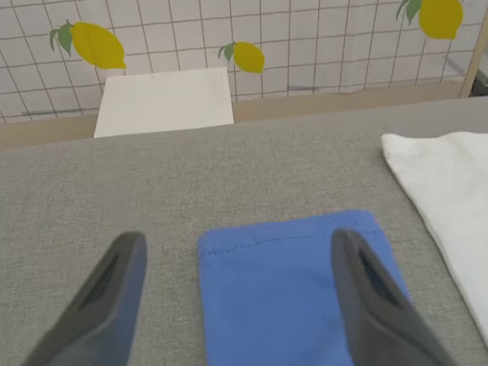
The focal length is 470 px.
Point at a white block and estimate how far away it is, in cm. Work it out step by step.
Position in the image: (165, 102)
Opposite edges: (100, 107), (230, 95)
Apparent span = √((230 − 100)² + (107 − 95)²) = 131 px
Real span ≈ 21.5 cm
Depth = focal length × real span ÷ apparent span = 470 × 21.5 ÷ 131 = 77.1 cm
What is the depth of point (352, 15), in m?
0.781
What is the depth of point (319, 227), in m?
0.265
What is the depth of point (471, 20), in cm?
79.7
